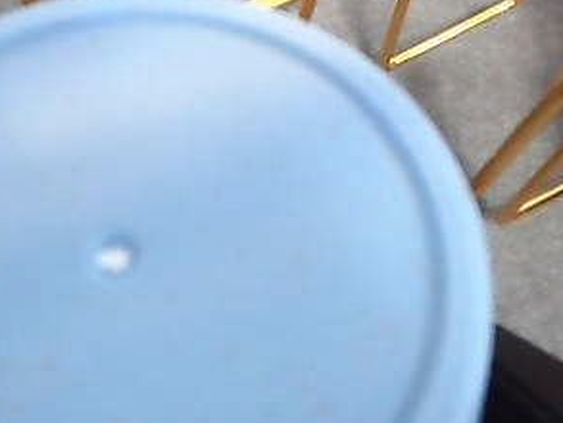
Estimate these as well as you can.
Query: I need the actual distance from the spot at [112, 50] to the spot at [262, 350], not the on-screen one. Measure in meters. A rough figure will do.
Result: Roughly 0.03 m.
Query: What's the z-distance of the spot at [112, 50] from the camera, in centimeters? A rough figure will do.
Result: Maybe 9 cm.
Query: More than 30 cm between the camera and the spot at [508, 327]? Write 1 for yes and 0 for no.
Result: 0
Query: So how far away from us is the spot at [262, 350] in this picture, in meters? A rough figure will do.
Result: Approximately 0.07 m.
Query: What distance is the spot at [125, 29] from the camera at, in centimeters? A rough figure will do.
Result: I'd say 9 cm.
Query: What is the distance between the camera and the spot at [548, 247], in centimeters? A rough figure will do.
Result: 23 cm or so.
